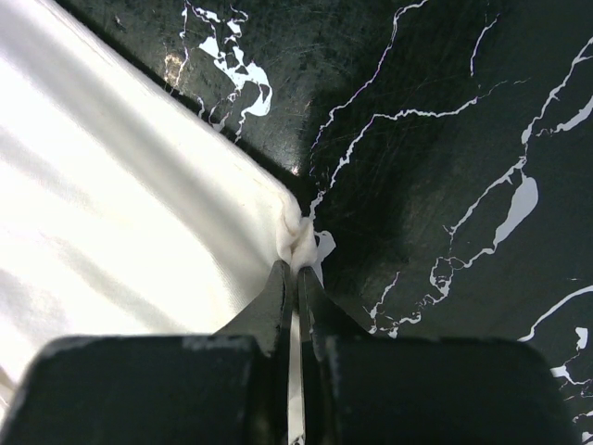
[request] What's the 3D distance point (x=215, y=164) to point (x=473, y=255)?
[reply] About 4.1 in
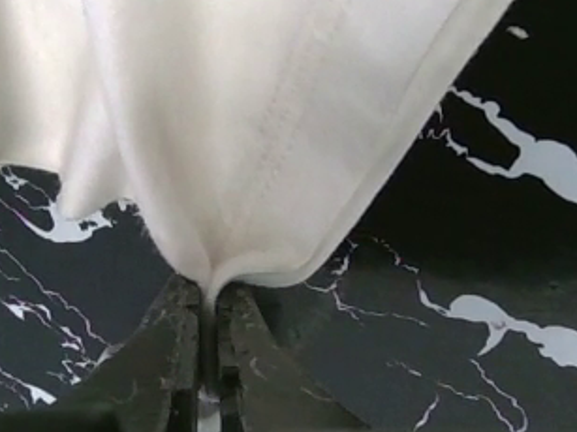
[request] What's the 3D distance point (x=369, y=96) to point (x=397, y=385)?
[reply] About 2.7 in
